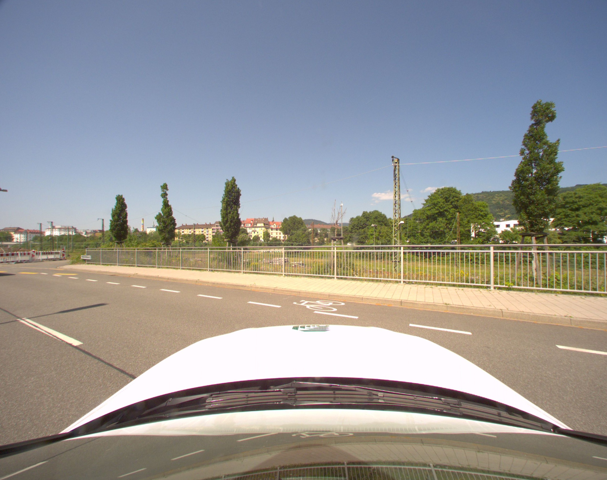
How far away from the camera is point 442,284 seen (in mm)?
7869

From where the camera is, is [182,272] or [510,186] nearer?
[510,186]

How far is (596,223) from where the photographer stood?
55.7 meters

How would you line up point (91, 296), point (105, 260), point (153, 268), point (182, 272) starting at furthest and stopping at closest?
point (105, 260), point (153, 268), point (182, 272), point (91, 296)

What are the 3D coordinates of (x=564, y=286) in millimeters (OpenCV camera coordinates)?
(7712, 1421, 6821)

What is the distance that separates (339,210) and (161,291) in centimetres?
782

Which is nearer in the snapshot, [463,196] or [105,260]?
[105,260]

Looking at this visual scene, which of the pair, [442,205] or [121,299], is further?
[442,205]

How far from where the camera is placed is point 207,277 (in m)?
10.2

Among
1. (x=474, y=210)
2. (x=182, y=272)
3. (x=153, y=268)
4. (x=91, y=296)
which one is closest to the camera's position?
(x=91, y=296)

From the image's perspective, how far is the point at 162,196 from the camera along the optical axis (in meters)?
17.3

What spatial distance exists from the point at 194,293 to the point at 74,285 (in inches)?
236

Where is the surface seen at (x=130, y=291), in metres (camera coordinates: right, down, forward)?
(-6.09, 1.81, 7.82)

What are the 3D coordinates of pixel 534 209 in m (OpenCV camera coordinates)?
(7.27, -0.93, 7.28)

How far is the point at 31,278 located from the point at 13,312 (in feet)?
30.7

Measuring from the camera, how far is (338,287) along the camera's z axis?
7461 millimetres

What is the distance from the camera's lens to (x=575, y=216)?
57.6m

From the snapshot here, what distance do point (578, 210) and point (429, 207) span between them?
34.2 meters

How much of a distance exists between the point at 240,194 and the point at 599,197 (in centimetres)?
8807

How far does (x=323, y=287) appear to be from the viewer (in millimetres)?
7538

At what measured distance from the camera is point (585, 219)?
183 ft

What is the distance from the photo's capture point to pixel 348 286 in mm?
7500

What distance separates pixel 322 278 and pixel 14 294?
10.5 metres
